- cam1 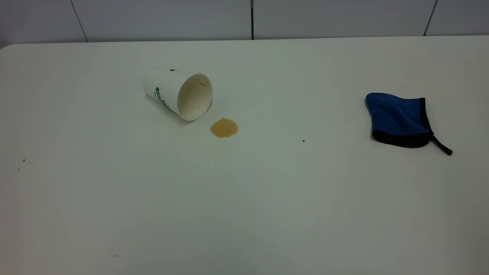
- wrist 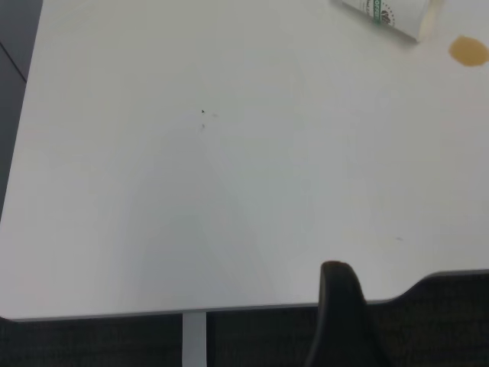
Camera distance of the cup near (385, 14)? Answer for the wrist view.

590 millimeters

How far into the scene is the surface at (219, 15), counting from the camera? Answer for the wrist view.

638 millimeters

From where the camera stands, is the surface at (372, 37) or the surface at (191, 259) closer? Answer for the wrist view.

the surface at (191, 259)

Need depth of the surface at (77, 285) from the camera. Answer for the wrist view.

477 millimeters

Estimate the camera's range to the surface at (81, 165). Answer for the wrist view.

539 millimeters

